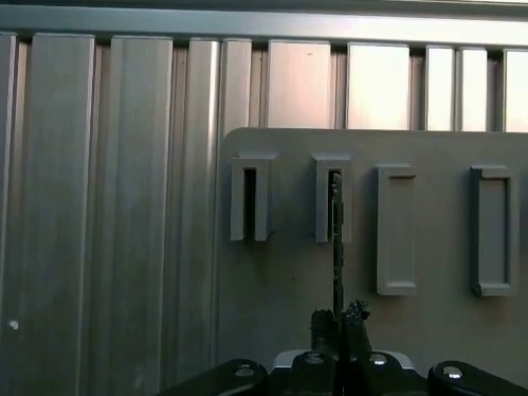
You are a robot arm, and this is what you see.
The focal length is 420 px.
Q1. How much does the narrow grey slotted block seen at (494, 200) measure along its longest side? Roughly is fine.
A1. 6 cm

